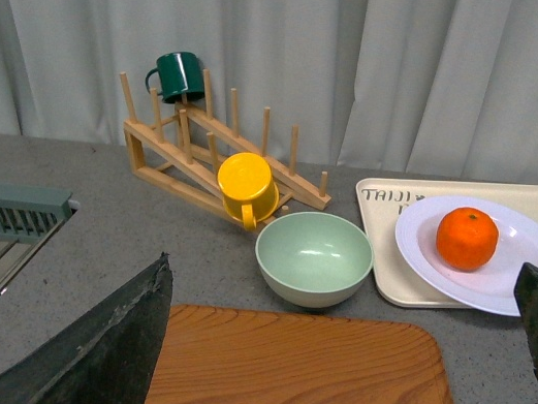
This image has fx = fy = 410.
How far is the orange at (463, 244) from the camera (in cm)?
51.1
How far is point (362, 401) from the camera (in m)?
0.371
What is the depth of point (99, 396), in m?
0.070
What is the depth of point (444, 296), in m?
0.496
